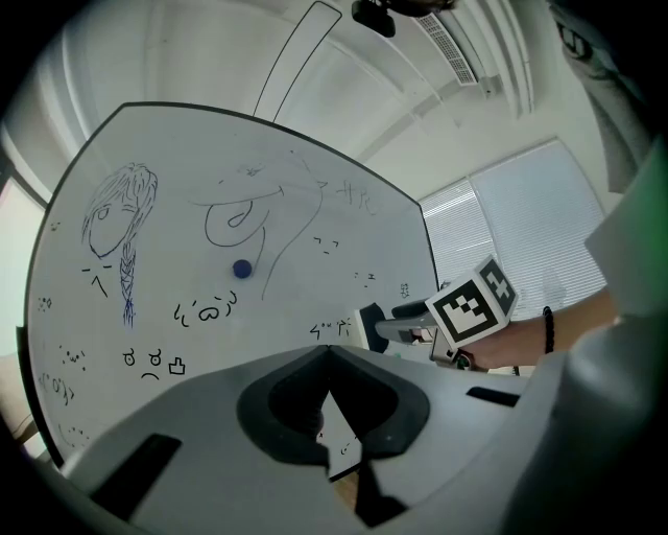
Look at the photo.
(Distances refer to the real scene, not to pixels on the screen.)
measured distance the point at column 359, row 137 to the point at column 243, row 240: 2.63 meters
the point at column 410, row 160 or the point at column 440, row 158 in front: the point at column 440, row 158
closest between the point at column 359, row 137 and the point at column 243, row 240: the point at column 243, row 240
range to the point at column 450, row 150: 1.38 meters
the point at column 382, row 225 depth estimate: 0.47 meters
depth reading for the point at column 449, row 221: 1.46 meters
